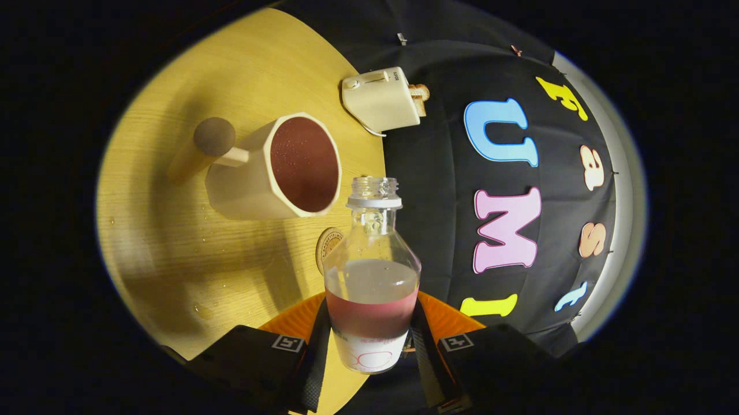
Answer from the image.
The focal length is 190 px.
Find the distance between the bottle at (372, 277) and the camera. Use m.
Depth: 0.09 metres.
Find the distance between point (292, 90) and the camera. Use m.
Depth: 0.23 metres.
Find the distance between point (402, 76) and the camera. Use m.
Depth: 0.30 metres.
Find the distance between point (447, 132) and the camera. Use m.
Depth: 0.59 metres.
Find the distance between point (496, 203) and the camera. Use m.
Depth: 0.58 metres.
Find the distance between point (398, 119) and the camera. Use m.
Depth: 0.43 metres.
